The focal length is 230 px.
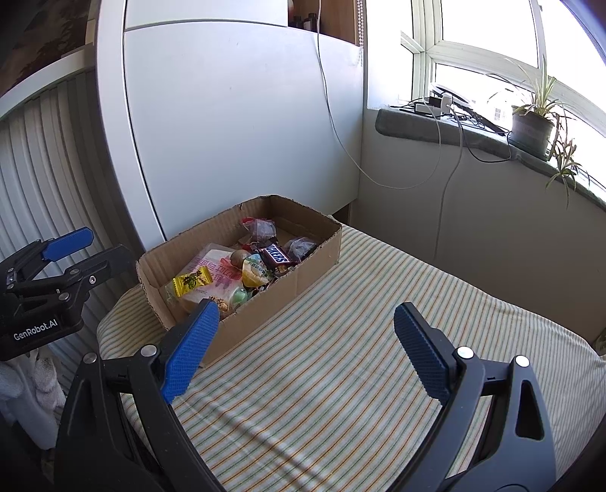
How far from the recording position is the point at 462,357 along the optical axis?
6.1cm

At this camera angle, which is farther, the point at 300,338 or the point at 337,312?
the point at 337,312

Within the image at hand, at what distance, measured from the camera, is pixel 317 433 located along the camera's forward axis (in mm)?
157

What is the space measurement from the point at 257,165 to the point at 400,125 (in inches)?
16.71

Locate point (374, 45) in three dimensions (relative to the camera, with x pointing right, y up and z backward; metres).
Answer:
(0.212, 0.593, -0.505)

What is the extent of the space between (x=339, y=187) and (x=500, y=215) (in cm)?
48.3

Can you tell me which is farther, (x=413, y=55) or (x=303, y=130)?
(x=413, y=55)

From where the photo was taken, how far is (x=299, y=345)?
238 mm

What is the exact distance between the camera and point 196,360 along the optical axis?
0.080 metres

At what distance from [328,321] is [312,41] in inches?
21.29

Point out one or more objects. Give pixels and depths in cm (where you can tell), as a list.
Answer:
- cardboard box [303,278]: 28.0 cm
- potted plant [532,123]
- chocolate bar [276,256]: 29.1 cm
- white panel wall [242,125]: 36.1 cm
- striped cloth [341,359]: 22.4 cm
- grey sill [447,126]: 47.2 cm

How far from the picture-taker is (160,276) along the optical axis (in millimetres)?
293

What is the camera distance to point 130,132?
0.220 m

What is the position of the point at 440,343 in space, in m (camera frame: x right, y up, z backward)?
(0.051, -0.040, -0.071)

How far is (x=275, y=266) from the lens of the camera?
11.02 inches

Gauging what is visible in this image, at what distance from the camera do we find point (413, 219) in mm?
661

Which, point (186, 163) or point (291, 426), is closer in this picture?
point (291, 426)

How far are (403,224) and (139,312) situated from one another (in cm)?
71.7
